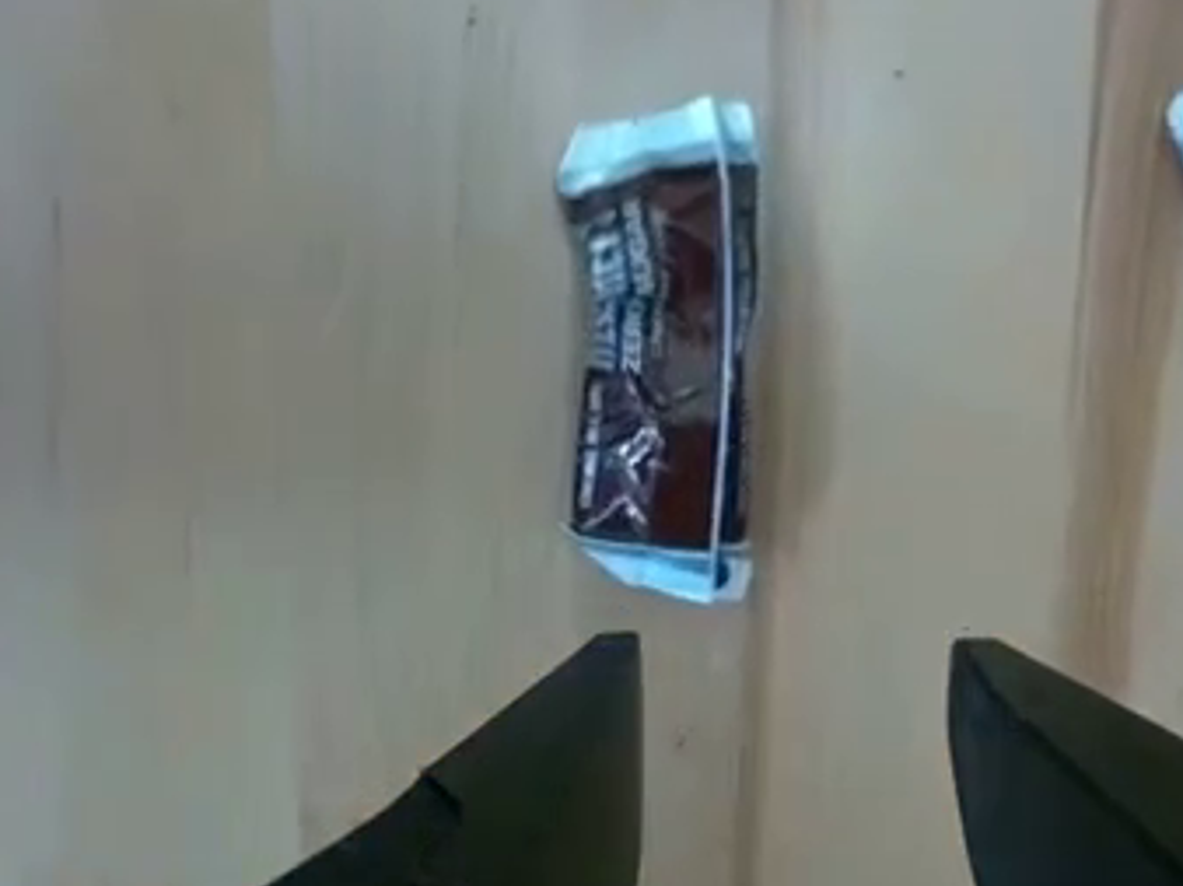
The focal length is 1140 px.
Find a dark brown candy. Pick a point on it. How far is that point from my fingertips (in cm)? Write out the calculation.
Where the fingertips would meet: pixel (804, 685), depth ≈ 11.0 cm
Dark brown candy: pixel (659, 355), depth ≈ 17.1 cm
Ahead = object depth - fingertip depth = 17.1 - 11.0 = 6.1 cm
Right of the fingertips ≈ -1.6 cm
Down from the fingertips ≈ -3.9 cm
Total distance = √(ahead² + right² + down²) = √(6.1² + (-1.6)² + (-3.9)²) = 7.4 cm
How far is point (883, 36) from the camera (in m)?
0.182
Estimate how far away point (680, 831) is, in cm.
20.0
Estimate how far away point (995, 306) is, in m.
0.194
